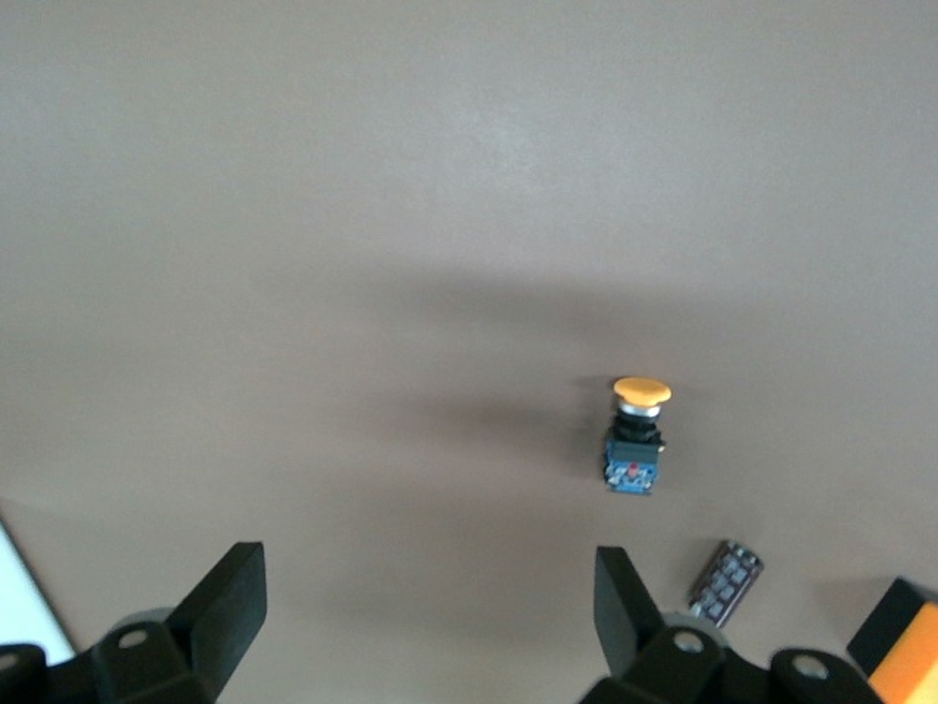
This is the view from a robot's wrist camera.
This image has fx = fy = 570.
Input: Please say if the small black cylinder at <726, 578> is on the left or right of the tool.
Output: Right
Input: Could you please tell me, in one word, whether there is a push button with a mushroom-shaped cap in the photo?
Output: Yes
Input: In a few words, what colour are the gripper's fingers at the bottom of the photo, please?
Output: Black
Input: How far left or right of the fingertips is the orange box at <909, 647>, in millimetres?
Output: 321 mm right
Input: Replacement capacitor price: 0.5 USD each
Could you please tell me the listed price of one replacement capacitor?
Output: The replacement capacitor is listed at 0.5 USD each.
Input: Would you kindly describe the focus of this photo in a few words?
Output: Soft and slightly blurry
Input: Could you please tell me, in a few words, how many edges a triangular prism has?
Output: Nine edges
